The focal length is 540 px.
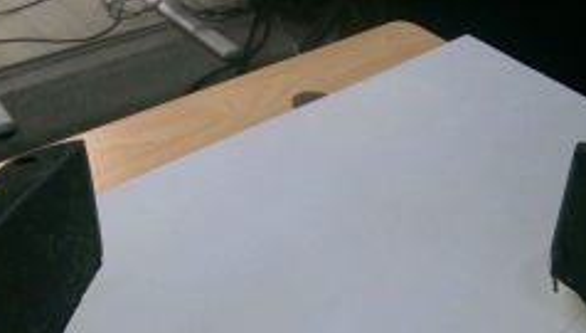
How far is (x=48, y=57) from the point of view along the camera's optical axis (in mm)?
1815

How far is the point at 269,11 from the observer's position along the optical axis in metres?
2.18

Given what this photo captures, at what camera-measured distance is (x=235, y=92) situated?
0.58 metres

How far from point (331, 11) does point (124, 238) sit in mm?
1442

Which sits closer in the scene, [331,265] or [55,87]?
[331,265]

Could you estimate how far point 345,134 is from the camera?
504 mm

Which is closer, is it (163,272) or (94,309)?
(94,309)

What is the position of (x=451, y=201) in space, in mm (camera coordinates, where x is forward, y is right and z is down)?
(450, 134, 29)

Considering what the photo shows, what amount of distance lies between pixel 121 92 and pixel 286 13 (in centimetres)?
78.0

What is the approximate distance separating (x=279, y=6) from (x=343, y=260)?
6.293ft

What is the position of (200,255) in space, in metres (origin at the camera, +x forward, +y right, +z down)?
(0.371, -0.065, 0.062)

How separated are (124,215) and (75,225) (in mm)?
317

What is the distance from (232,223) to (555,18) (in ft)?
3.51

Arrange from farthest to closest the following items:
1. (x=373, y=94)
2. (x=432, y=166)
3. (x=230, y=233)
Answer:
(x=373, y=94)
(x=432, y=166)
(x=230, y=233)

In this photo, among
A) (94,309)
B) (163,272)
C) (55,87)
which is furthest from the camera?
(55,87)

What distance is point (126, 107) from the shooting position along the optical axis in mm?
1649

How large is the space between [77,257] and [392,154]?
0.42 metres

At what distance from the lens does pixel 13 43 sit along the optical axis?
186.1cm

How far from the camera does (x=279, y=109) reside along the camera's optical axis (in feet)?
1.84

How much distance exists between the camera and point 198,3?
2216mm

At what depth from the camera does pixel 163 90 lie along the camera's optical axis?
1.74 m

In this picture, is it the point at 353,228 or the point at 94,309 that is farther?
the point at 353,228

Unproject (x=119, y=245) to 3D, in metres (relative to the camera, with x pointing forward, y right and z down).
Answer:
(0.369, -0.121, 0.055)
